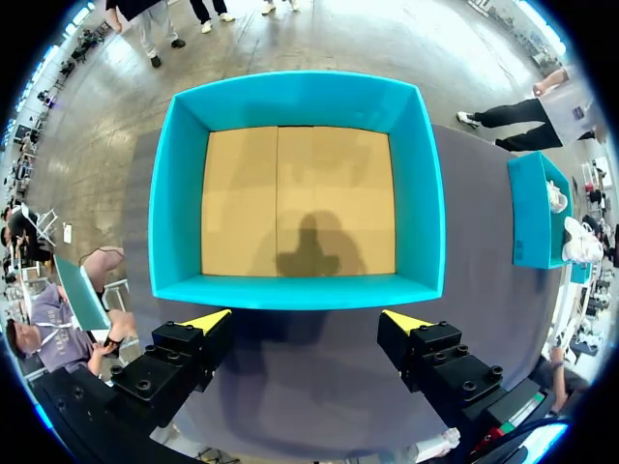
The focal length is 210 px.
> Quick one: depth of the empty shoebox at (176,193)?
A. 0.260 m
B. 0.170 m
A
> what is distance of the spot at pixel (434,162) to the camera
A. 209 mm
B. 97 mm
A
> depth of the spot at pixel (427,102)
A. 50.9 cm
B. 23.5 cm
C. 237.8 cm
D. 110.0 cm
D
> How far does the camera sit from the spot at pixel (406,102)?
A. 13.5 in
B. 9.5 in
B
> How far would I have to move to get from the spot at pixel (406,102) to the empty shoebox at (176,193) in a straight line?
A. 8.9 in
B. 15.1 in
B
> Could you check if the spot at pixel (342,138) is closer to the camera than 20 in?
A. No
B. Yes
B
